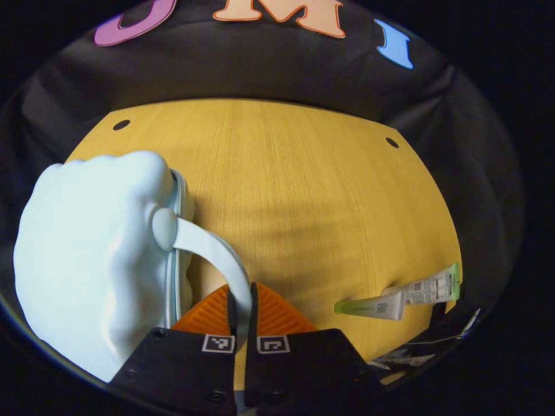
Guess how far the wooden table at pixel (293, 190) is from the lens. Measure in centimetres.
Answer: 33.3cm.
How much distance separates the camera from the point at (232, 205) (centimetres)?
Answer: About 29.1cm.
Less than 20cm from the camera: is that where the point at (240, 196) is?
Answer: no
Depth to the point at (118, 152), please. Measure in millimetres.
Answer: Around 297mm.
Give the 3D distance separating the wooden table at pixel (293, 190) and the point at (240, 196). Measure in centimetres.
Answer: The distance is about 9.8cm.
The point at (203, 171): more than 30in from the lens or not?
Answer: no
